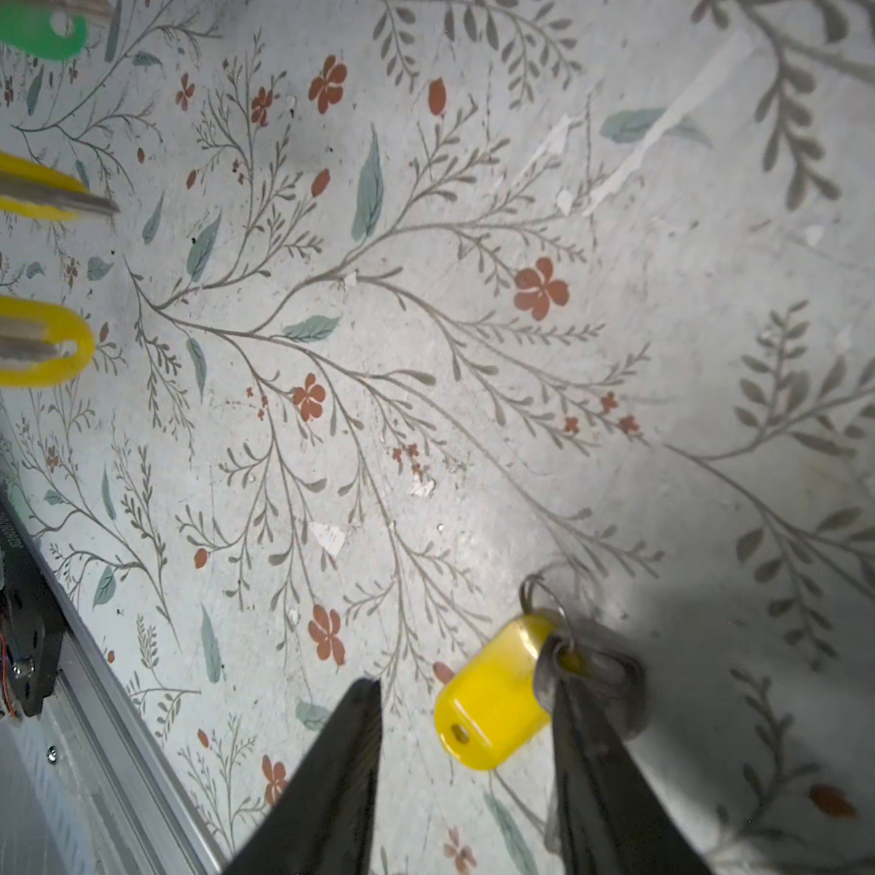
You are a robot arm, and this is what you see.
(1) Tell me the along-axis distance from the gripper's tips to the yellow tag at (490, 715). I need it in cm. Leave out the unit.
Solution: 1.7
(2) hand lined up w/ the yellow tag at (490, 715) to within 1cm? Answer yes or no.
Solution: No
